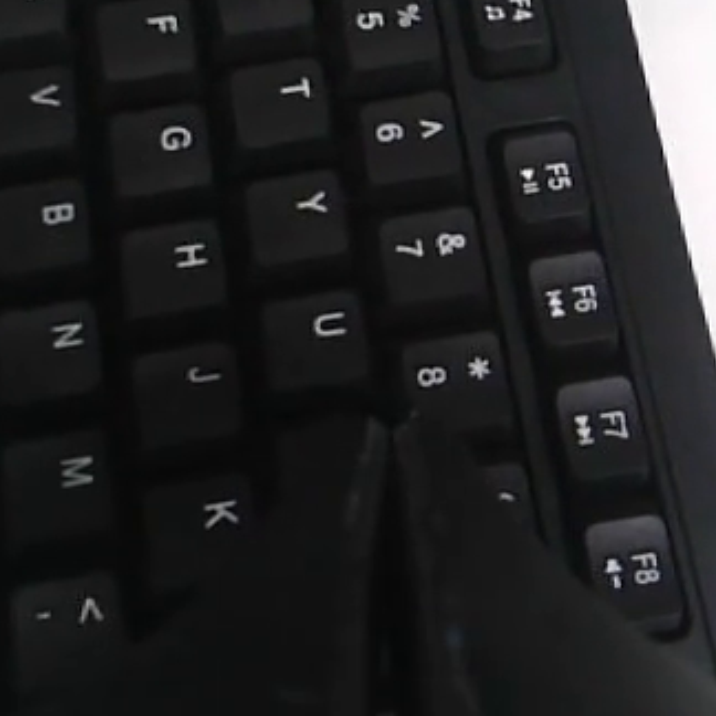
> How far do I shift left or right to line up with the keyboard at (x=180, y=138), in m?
Looks like 0.031 meters left.
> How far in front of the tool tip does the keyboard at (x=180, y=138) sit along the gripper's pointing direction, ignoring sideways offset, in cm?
6.2 centimeters along the approach axis.
